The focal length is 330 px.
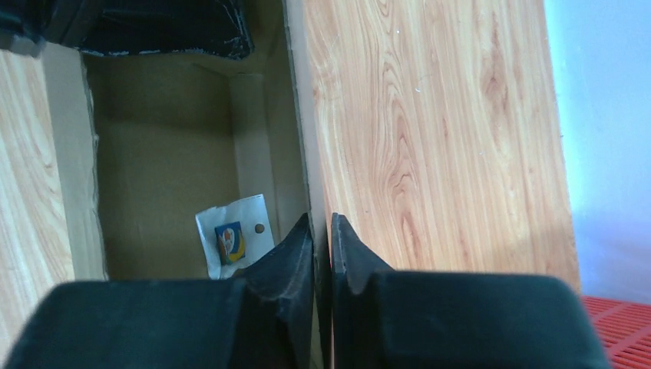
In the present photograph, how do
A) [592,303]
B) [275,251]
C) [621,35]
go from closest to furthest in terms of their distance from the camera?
[275,251] < [621,35] < [592,303]

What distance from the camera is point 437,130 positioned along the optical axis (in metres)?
0.373

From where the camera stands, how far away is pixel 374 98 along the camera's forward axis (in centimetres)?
33.0

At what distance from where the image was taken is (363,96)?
12.70 inches

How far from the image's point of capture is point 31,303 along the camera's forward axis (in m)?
0.198

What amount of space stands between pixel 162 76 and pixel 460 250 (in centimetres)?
35.5

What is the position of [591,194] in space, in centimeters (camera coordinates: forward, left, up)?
(51.3, -42.4, -1.8)

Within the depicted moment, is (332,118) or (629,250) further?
(629,250)

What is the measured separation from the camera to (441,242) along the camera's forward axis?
37.4 centimetres

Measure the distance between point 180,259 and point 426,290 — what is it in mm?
233

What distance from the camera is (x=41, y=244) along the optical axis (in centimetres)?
20.0

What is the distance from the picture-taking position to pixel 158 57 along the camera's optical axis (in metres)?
0.230

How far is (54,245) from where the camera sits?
8.02 inches

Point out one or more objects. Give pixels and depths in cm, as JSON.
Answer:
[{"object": "box", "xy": [161, 154], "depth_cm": 23.0}, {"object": "small white printed label", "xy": [233, 242], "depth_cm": 25.2}]

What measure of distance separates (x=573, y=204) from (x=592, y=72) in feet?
0.666

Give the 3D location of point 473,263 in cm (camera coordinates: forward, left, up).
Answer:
(40.1, -18.5, -9.9)

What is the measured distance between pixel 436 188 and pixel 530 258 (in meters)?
0.216

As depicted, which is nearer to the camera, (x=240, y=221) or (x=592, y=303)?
(x=240, y=221)
